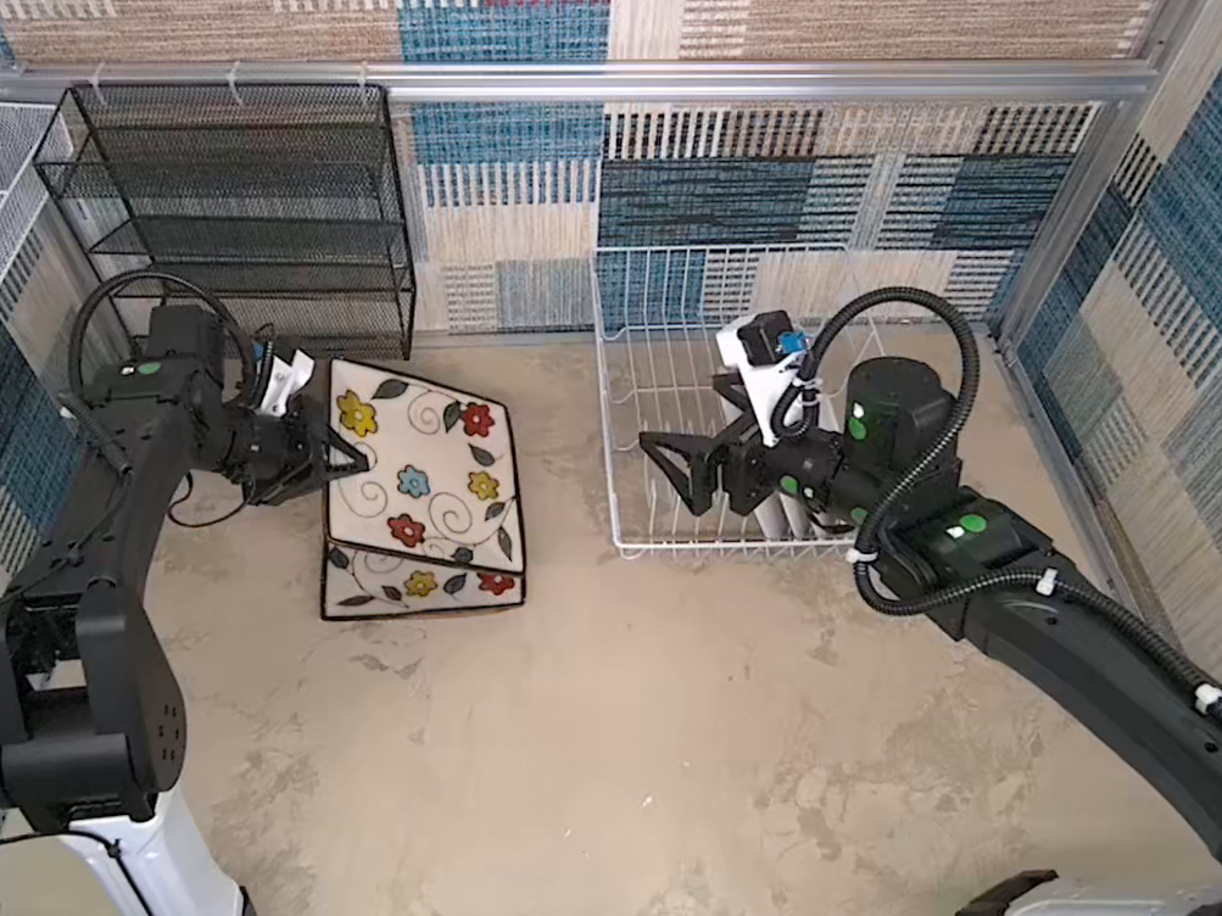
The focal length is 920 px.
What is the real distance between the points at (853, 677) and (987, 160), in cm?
61.7
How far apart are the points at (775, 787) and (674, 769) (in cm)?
9.4
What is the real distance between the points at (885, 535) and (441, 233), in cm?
71.6
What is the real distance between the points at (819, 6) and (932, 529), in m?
0.59
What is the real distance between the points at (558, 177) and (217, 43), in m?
0.39
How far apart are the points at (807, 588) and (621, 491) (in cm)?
23.2
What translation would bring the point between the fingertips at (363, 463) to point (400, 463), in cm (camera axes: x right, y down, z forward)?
3.4, 0.0, 0.4
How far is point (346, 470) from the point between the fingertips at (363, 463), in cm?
4.0
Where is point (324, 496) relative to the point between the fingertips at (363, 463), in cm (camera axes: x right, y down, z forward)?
-2.5, 2.7, -5.1
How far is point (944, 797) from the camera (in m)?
0.86
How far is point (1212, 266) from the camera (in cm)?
89.6
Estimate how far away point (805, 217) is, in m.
1.14
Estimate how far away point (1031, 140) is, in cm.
105.7
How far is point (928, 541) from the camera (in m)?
0.57
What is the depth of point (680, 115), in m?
1.03
